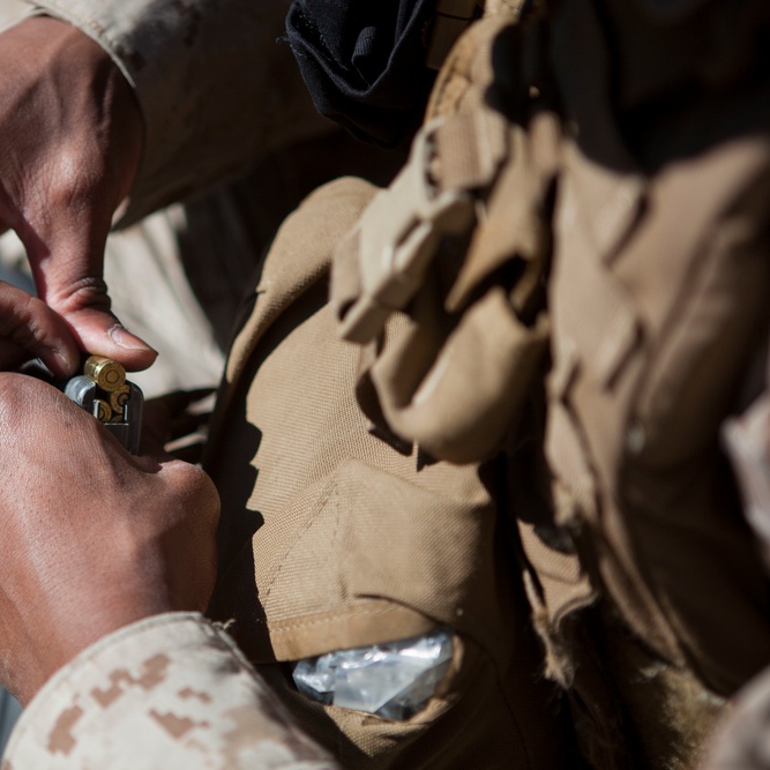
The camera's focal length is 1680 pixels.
| spatial distance the spot at (473, 441) to the clear plastic wrapper at (380, 675) | 10.0 cm |
| the clear plastic wrapper depth | 56.5 cm |
| depth to the spot at (658, 351) | 46.8 cm |
| Distance (the spot at (492, 538), the spot at (658, 351)) | 11.1 cm |
| the spot at (492, 538) camera range | 55.6 cm |
| the spot at (720, 368) z-depth | 46.7 cm |
| depth reading for the spot at (473, 441) | 51.1 cm |
